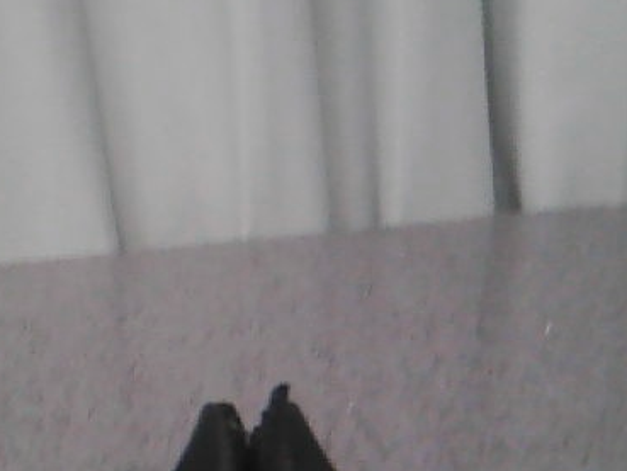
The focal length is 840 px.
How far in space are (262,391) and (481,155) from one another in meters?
0.321

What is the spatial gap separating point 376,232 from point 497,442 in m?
0.275

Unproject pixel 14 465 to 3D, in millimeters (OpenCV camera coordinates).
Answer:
(-128, 98, 352)

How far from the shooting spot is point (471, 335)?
46.4 cm

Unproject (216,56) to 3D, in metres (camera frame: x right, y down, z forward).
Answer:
(-0.067, -0.124, 0.578)

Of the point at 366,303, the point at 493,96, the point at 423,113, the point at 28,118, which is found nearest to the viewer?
the point at 366,303

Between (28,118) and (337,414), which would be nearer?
(337,414)

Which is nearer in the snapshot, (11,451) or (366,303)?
(11,451)

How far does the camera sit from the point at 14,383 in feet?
1.374

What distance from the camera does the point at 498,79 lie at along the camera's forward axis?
0.665m

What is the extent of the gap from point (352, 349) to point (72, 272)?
0.705 feet

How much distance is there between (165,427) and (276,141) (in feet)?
0.884

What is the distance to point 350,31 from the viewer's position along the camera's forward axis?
0.611 metres

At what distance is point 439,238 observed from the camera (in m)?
0.605

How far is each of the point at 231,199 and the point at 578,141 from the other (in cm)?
27.2

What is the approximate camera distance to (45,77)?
544 millimetres

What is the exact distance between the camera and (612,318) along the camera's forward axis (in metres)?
0.483

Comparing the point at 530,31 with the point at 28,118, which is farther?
the point at 530,31

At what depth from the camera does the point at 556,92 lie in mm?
651

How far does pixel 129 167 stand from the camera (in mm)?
611

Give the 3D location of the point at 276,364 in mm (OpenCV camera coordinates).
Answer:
(-19, 67, 435)

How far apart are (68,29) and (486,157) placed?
0.325 metres

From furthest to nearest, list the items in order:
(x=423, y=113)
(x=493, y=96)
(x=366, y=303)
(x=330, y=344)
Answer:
(x=493, y=96), (x=423, y=113), (x=366, y=303), (x=330, y=344)
